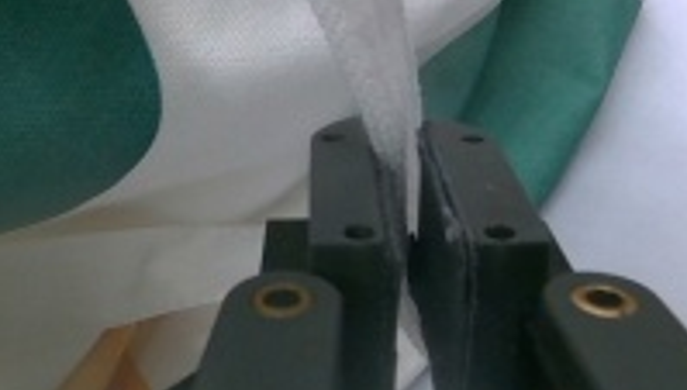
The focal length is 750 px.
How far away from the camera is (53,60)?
0.145 meters

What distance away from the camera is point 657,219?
0.692ft

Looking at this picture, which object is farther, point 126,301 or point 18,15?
point 126,301

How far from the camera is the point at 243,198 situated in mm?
187

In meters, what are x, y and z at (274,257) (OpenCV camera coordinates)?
(-0.008, 0.007, 0.088)

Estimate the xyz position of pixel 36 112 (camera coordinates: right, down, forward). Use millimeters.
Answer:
(-60, -16, 145)

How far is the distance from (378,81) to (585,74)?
0.466 feet

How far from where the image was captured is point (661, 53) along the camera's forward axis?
247 millimetres

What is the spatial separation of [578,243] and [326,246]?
0.148m

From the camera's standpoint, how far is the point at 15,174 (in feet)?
0.488

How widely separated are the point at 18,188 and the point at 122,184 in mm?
22

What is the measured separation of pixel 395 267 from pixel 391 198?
0.016 metres

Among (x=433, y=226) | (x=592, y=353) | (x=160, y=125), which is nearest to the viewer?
(x=592, y=353)

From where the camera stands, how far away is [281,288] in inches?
2.91

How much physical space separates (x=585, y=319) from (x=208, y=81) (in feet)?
0.362

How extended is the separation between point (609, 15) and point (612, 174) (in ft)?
0.157

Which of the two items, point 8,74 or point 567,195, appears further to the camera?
point 567,195

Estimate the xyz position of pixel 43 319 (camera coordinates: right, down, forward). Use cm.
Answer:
(-6.9, 2.8, 17.3)

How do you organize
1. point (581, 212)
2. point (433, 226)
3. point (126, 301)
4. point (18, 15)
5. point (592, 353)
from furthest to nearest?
1. point (581, 212)
2. point (126, 301)
3. point (18, 15)
4. point (433, 226)
5. point (592, 353)

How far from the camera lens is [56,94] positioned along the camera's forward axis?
147 millimetres

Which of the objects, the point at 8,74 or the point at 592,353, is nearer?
the point at 592,353

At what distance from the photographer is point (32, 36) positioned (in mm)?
142

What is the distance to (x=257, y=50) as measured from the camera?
0.532 ft
